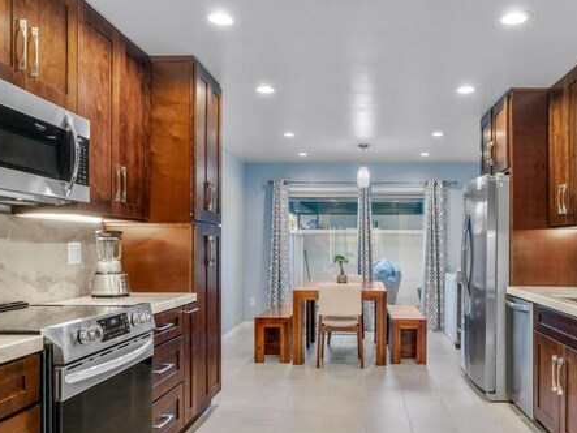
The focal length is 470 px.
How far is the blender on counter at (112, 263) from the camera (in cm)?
273.0
